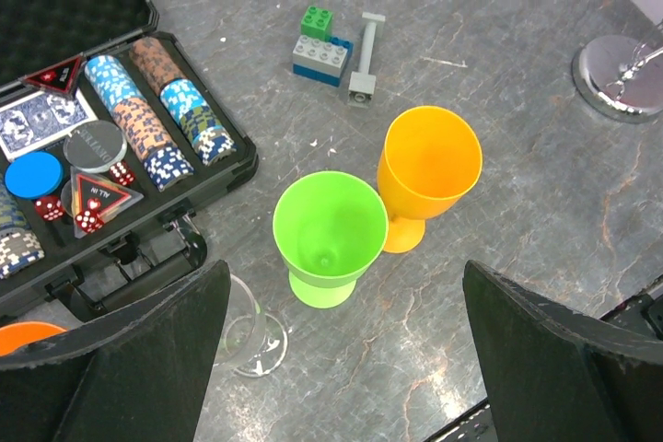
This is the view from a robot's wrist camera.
Relative to the orange cup seen at (429, 169), is a rightward gripper move in the camera view a move toward or away from it? toward
Sweeping the lime-green cup seen at (329, 212) farther from the orange cup seen at (429, 169): fingers go on which side of the lime-green cup seen at (329, 212), left or right, in the camera view? right
